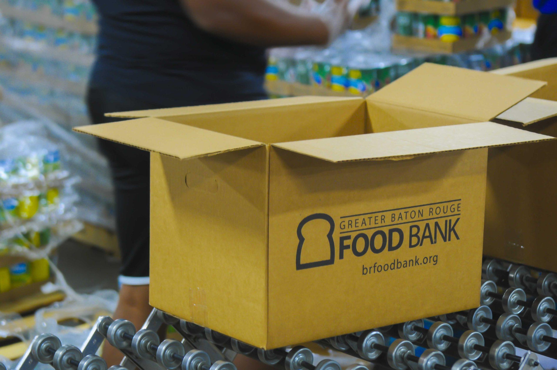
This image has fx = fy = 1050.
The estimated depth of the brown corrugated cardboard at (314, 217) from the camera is 1.51 meters.
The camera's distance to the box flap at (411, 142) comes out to 1.51 meters.
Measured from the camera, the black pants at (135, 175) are 2.10 meters away.
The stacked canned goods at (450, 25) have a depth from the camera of 3.25 meters.
